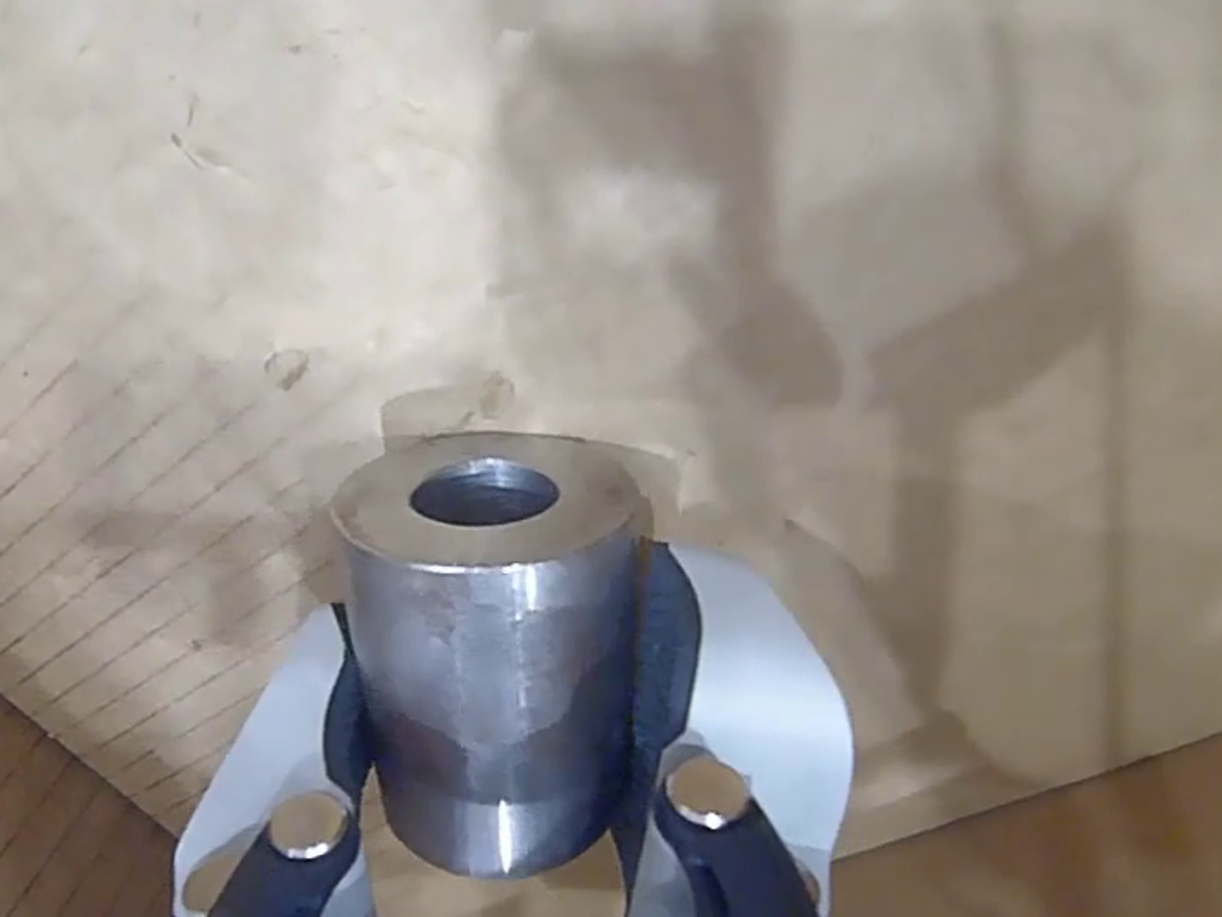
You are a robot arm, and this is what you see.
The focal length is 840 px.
> Planning a pinch grasp: is the grey metal cylinder near (487, 665) narrower than the 1.9 centimeters finger gap? (yes/no)
no
> What size is the grey metal cylinder near (487, 665) along its longest edge?
5.9 centimeters
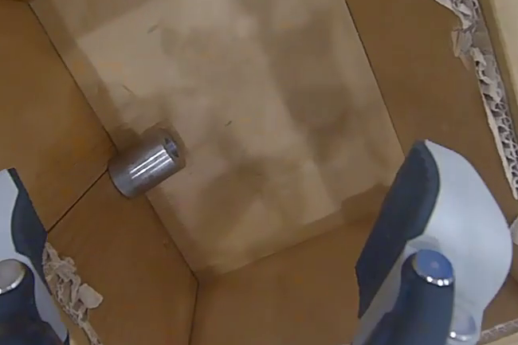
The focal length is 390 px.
> Planning a pinch grasp: is the small metal cylinder near (147, 170) narrower than the 2.4 centimeters finger gap? (yes/no)
no
> What size is the small metal cylinder near (147, 170) along its longest edge?
6.4 centimeters
